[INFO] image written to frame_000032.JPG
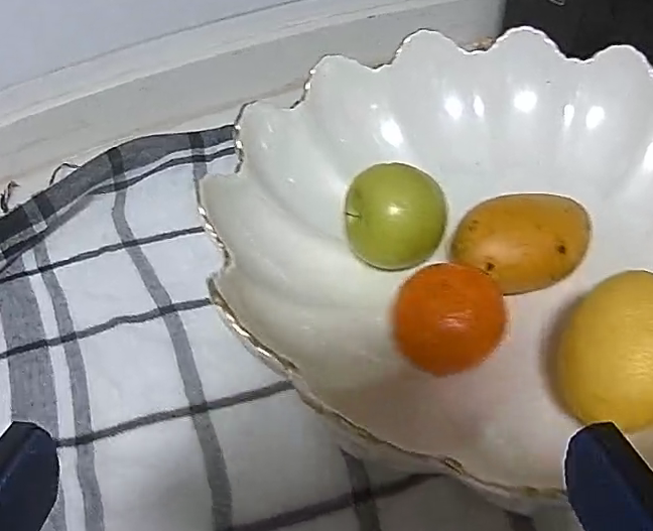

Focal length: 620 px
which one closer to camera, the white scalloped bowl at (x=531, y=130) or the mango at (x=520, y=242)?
the mango
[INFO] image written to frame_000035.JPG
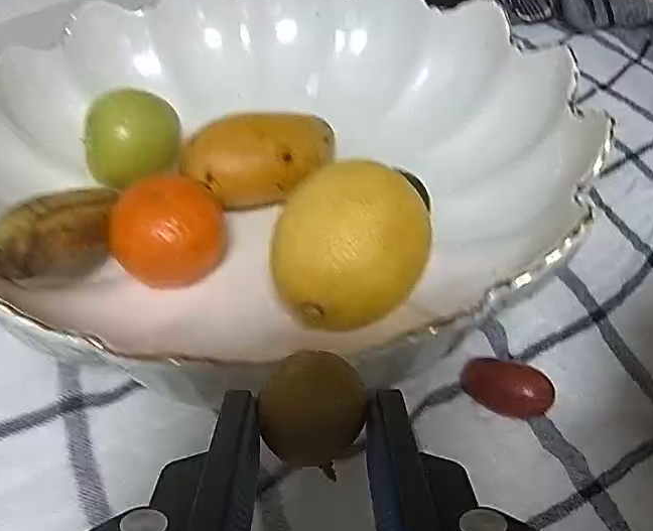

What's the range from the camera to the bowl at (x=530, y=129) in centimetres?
27.0 cm
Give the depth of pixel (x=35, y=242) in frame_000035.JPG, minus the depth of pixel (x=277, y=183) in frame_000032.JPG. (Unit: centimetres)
-10.7 cm
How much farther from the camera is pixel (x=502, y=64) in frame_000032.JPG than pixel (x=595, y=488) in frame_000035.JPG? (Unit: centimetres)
15.2 cm
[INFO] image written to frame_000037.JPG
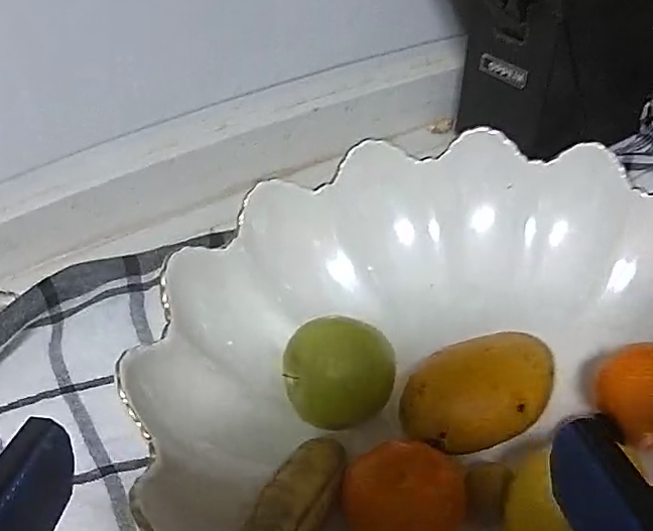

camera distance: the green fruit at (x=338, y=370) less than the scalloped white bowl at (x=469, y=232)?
yes
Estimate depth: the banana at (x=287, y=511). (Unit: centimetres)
18.9 cm
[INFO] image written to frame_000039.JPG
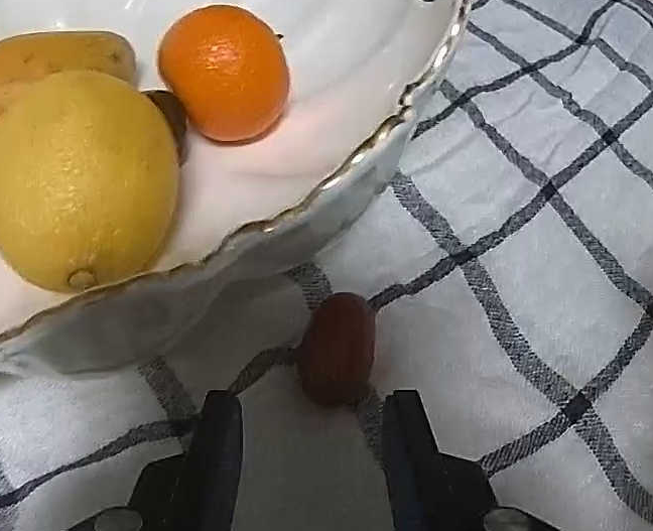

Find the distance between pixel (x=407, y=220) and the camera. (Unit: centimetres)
20.4 cm
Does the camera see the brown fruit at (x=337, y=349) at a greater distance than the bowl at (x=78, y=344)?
yes
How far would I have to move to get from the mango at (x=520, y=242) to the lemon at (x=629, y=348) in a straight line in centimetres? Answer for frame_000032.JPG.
7.6 cm
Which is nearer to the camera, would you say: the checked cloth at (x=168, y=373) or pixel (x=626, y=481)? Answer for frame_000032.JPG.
pixel (x=626, y=481)
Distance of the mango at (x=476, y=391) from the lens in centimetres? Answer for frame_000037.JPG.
23.7 cm
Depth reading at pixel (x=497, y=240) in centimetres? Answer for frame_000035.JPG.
24.5 cm
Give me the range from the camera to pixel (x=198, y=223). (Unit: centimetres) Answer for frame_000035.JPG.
23.0 cm
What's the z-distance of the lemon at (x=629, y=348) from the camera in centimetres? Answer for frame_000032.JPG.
19.5 cm
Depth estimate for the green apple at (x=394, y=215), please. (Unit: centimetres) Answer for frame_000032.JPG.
27.0 cm
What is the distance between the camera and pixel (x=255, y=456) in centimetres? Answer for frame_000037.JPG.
25.3 cm
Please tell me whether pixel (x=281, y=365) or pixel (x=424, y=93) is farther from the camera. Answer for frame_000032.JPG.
pixel (x=424, y=93)
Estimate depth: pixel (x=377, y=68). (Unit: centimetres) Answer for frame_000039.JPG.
19.8 cm
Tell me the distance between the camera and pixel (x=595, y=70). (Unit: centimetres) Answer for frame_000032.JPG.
32.7 cm
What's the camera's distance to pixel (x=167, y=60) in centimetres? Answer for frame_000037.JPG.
37.4 cm
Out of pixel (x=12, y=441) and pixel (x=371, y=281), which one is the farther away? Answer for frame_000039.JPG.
pixel (x=371, y=281)
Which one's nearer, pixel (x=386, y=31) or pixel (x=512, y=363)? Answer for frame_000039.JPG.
pixel (x=512, y=363)
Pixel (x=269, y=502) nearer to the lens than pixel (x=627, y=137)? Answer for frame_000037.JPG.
yes
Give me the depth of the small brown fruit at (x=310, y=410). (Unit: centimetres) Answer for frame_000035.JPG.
11.5 cm
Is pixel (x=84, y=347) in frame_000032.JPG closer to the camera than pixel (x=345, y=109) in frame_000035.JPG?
yes
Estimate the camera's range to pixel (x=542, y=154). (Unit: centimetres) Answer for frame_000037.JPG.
39.8 cm
